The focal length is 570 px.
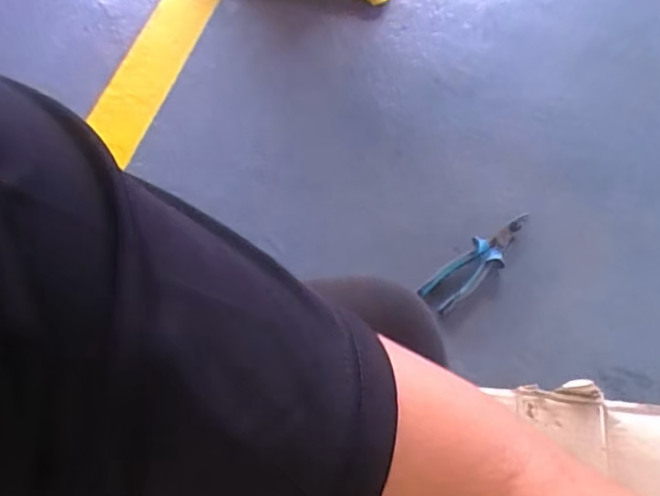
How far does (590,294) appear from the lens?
81.0cm

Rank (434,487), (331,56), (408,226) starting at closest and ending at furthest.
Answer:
(434,487), (408,226), (331,56)

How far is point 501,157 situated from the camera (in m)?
0.931

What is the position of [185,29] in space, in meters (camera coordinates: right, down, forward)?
(-0.268, -0.405, 1.065)

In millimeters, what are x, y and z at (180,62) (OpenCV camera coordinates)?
(-265, -330, 1021)

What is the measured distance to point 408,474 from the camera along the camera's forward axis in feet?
0.577

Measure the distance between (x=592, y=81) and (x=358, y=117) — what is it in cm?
39.7

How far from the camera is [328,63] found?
104.7cm

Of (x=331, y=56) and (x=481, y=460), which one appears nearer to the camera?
(x=481, y=460)

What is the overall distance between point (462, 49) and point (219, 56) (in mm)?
434

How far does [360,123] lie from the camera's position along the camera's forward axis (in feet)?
3.096

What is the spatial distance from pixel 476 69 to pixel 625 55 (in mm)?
254

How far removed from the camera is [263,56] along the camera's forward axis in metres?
1.066

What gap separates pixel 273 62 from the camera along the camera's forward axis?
105.2cm

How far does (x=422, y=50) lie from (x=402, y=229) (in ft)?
1.163

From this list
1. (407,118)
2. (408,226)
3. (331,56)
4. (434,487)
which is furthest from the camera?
(331,56)

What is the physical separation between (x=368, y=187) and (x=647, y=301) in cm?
43.1

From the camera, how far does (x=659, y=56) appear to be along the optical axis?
97.1 centimetres

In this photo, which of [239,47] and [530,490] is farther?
[239,47]

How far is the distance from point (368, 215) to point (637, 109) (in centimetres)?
47.9

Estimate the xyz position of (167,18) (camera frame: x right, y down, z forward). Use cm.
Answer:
(-30.5, -43.0, 107.7)

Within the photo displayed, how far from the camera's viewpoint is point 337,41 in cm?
106.1

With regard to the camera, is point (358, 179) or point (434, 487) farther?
point (358, 179)
